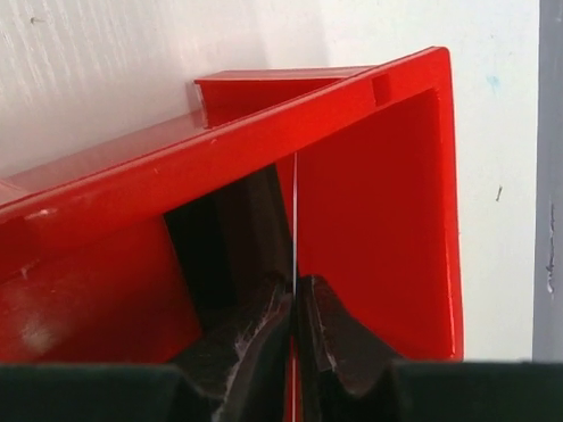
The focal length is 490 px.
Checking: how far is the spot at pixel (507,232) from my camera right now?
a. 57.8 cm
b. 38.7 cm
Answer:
b.
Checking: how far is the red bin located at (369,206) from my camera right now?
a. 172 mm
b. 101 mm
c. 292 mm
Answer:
a.
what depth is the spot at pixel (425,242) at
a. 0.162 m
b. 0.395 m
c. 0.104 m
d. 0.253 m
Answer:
a.
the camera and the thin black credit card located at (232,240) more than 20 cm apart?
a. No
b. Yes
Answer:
a.
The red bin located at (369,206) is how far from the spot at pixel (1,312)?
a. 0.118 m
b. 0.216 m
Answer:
a.
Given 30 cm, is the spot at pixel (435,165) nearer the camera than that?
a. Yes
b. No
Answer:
a.
